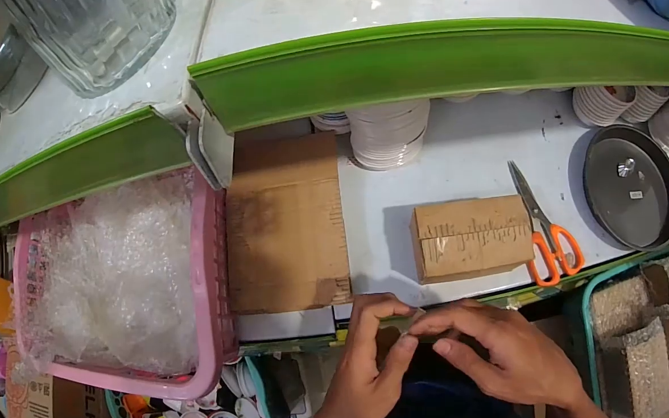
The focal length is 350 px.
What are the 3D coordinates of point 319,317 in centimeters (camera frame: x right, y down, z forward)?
(-2.2, 14.3, 44.5)

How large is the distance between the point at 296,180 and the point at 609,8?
405 mm

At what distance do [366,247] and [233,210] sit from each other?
0.19 m

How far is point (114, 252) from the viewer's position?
0.44 metres

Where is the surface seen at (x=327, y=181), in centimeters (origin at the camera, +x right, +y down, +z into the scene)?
(-0.9, -3.5, 45.8)

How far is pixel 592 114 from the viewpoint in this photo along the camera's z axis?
0.44 metres

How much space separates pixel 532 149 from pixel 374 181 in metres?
0.25

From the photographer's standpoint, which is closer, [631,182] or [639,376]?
[639,376]

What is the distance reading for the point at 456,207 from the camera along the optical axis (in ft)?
1.21

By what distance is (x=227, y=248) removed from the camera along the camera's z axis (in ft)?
1.50

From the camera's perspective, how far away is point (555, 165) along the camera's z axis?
0.45m

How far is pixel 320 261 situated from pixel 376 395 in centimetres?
19.8

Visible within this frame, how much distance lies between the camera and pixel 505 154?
0.47 meters

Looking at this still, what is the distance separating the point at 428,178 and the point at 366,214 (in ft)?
0.34

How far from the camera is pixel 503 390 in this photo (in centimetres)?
21.7

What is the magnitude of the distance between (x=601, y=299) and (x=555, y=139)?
11.28 inches

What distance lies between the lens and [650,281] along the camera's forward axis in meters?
0.41

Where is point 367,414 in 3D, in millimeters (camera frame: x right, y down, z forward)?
(21, 177, 262)

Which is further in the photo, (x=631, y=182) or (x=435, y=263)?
(x=631, y=182)

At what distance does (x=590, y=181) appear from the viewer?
43.5 centimetres

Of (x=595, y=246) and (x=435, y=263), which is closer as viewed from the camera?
(x=435, y=263)
